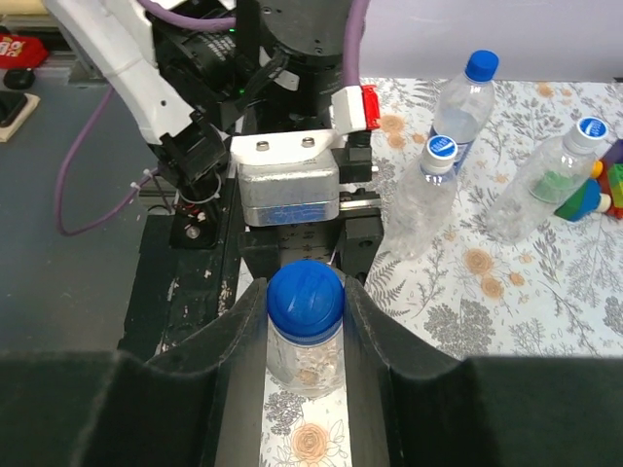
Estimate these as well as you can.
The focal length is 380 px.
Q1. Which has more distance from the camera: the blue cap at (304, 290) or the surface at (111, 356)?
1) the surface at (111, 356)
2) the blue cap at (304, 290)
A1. 2) the blue cap at (304, 290)

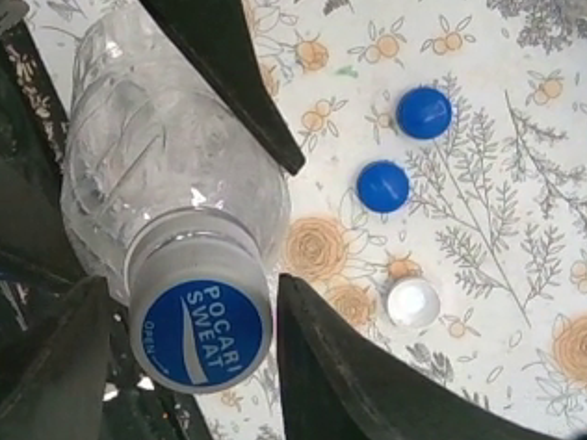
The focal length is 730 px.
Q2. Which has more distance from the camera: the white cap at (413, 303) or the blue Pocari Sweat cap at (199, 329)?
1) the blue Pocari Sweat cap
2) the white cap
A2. 2) the white cap

